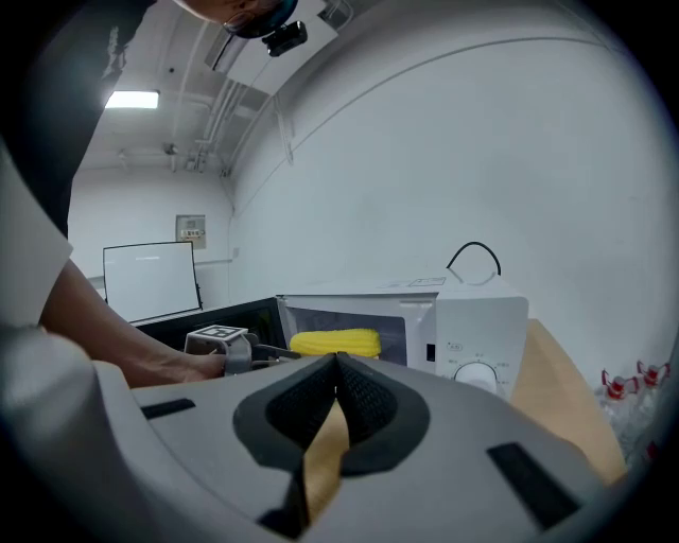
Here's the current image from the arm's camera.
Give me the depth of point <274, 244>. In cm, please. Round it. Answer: approximately 137 centimetres
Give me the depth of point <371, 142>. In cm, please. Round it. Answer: approximately 69 centimetres
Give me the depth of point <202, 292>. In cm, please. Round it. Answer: approximately 182 centimetres
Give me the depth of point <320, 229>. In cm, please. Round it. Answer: approximately 99 centimetres
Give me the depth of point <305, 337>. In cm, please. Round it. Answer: approximately 25 centimetres
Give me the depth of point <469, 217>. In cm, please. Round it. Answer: approximately 49 centimetres
